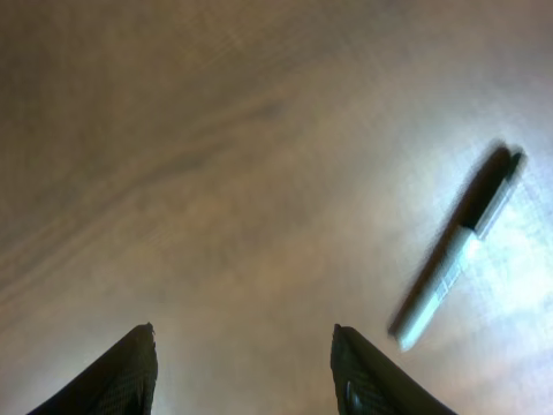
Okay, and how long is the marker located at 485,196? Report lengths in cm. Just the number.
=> 13.7
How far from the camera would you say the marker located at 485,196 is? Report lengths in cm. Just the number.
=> 21.5
